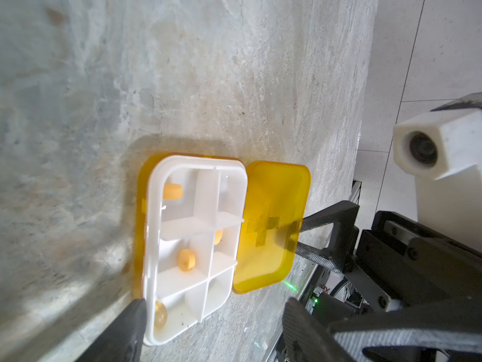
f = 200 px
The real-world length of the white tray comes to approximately 9.5 cm.
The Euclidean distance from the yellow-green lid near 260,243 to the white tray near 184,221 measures 8.0 cm.
